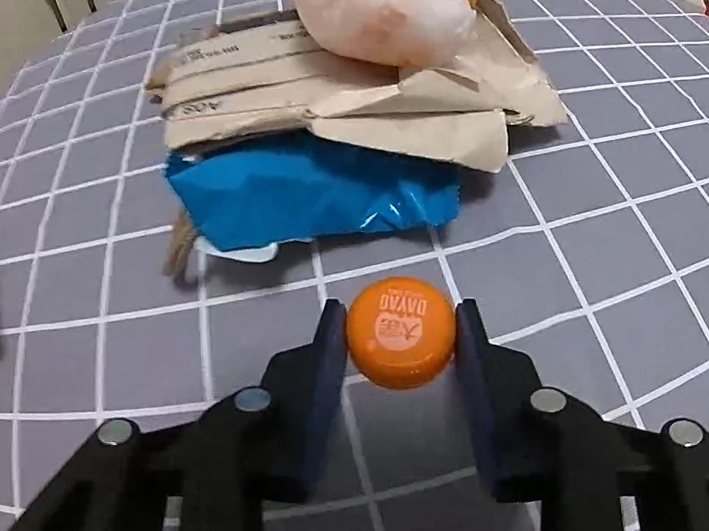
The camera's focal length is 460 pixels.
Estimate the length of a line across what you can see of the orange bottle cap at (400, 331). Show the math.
Physical size ≈ 3.0 cm
Opposite edges: (400, 276), (400, 389)
Size in pixels = 389 - 276 = 113 px
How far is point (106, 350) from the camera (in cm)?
11.9
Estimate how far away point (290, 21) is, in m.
0.164
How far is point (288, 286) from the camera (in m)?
0.136
